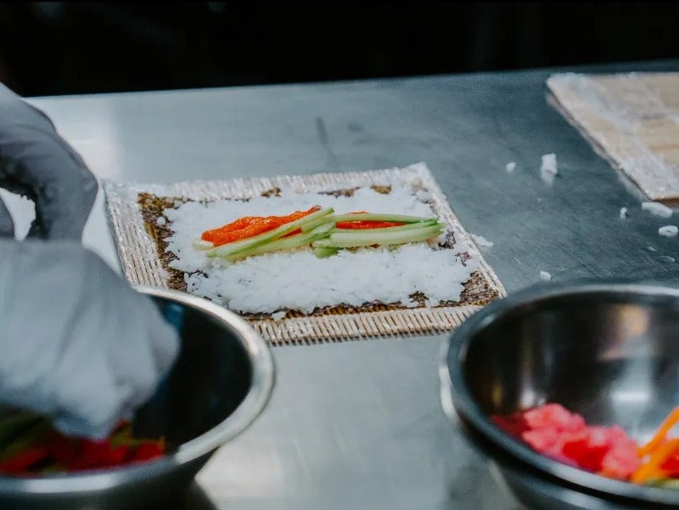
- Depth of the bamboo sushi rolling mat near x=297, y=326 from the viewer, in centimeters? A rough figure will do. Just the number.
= 86
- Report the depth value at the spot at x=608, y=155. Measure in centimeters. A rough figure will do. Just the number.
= 111
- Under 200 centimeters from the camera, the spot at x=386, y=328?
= yep
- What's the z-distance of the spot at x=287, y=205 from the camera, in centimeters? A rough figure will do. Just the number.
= 99
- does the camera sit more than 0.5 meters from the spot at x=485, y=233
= yep
